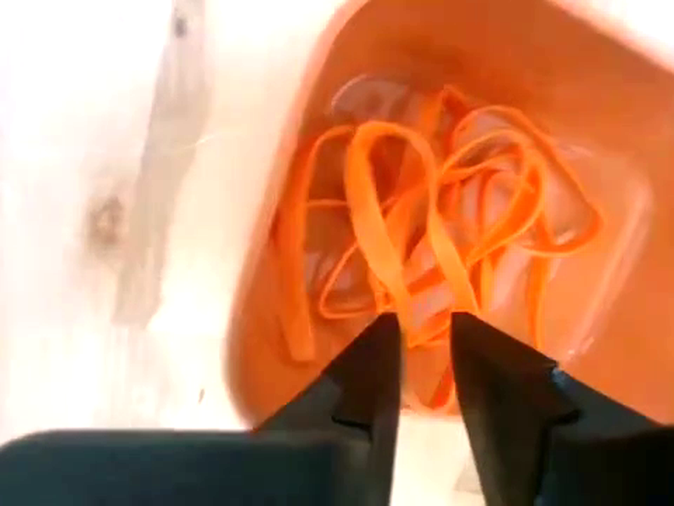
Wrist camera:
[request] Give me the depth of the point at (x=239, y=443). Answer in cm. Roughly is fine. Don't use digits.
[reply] four centimetres
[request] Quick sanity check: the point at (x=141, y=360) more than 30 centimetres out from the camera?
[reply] no
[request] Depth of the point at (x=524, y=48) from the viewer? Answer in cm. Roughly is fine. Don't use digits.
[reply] ten centimetres
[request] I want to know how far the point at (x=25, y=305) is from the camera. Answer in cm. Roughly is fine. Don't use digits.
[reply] thirteen centimetres
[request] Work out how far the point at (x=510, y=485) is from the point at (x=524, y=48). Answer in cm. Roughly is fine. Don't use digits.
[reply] nine centimetres
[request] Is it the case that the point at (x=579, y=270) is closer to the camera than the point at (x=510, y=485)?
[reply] no
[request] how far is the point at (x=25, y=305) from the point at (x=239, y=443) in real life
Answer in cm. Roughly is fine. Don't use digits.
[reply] thirteen centimetres
